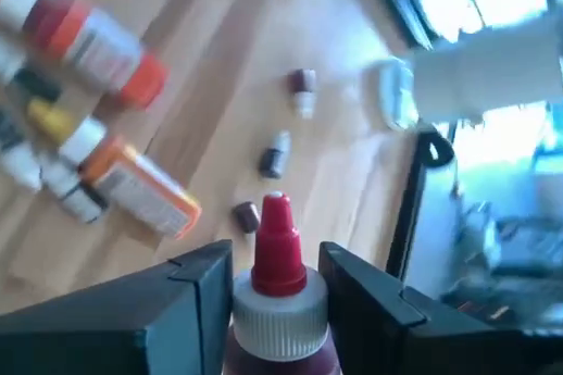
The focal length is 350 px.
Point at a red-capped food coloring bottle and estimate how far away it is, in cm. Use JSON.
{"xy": [275, 287], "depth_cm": 8.9}
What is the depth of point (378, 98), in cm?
47.5
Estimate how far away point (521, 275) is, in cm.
292.8
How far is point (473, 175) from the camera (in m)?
3.045
